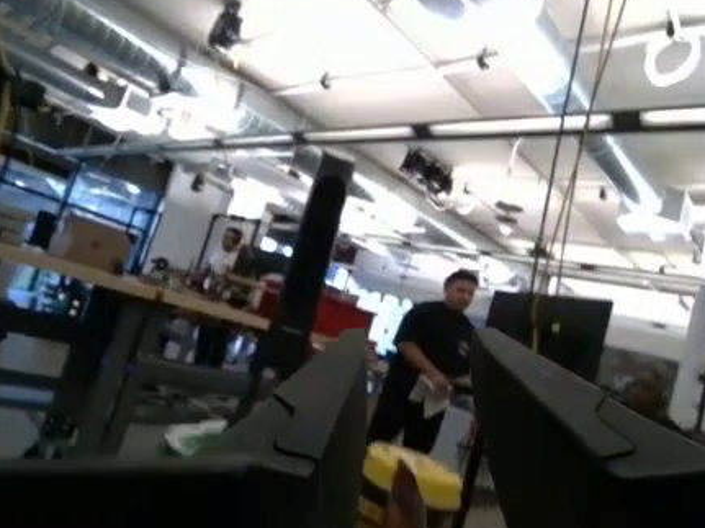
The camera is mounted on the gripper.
[request] the depth at pixel 18,178?
[reply] 15.2 feet
[request] Does pixel 470,159 lie beyond 9 feet of the camera? Yes or no?
[reply] Yes
[request] From the camera, how far is pixel 357,76?
[reply] 13.0 feet
[request] Tell me the distance between the camera and pixel 169,162.
[reply] 16.4 feet
